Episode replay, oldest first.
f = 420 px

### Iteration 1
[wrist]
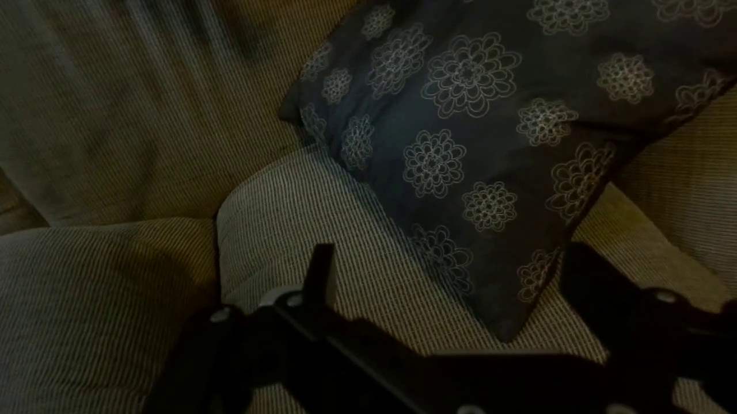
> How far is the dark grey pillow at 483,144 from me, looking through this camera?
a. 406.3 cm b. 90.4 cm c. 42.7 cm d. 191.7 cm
c. 42.7 cm
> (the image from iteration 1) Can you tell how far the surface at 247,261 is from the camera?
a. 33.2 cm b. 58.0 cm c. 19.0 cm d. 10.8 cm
b. 58.0 cm
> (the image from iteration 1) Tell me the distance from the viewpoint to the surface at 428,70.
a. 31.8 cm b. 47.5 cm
b. 47.5 cm

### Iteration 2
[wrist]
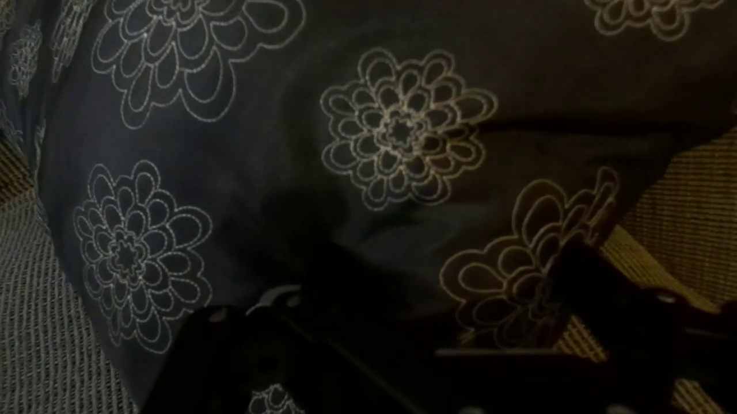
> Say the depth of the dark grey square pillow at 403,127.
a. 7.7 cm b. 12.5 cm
b. 12.5 cm
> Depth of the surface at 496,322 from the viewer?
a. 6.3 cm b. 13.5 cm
b. 13.5 cm

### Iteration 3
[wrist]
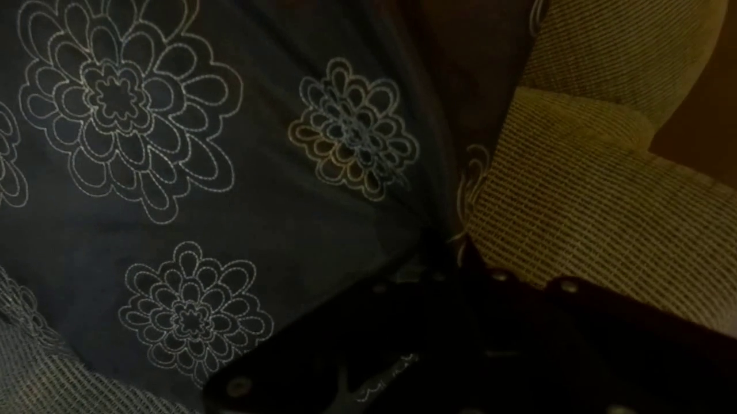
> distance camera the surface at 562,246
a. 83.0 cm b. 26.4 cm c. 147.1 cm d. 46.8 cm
b. 26.4 cm
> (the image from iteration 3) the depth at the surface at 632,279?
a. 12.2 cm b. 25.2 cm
b. 25.2 cm

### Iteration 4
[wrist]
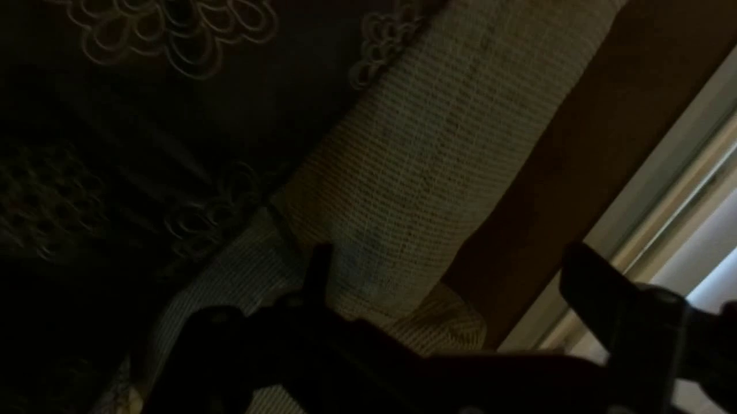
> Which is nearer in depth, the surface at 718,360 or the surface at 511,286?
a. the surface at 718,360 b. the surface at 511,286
a. the surface at 718,360
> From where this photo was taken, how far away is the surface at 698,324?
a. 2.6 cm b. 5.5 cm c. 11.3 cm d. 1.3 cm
c. 11.3 cm
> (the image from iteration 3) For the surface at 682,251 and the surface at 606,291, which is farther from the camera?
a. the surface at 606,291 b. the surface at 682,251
b. the surface at 682,251
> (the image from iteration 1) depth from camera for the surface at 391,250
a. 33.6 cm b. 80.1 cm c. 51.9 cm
c. 51.9 cm
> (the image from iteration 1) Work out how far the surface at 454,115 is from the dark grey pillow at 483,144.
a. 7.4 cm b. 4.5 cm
b. 4.5 cm
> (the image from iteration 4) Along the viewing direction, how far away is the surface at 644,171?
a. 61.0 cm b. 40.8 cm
a. 61.0 cm
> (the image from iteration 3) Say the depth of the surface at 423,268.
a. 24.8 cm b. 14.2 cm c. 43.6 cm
b. 14.2 cm
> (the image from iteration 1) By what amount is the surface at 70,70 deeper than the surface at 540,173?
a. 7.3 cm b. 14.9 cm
b. 14.9 cm
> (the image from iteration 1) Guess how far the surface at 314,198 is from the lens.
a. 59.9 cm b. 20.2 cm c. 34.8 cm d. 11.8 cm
a. 59.9 cm
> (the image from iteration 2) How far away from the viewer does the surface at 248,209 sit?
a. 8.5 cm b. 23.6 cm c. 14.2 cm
c. 14.2 cm
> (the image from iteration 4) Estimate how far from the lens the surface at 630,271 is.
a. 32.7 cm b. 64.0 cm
b. 64.0 cm
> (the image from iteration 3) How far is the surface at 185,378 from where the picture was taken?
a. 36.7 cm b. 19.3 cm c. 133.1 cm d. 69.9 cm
b. 19.3 cm
